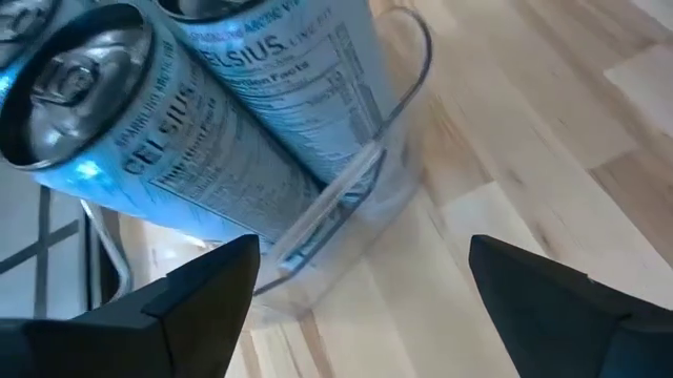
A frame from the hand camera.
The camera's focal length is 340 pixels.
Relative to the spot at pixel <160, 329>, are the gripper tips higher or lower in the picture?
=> higher
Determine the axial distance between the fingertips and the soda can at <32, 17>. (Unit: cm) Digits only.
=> 1.9
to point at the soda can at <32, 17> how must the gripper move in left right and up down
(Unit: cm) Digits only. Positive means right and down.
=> -10.5, -7.0
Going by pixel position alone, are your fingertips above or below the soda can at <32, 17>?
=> below
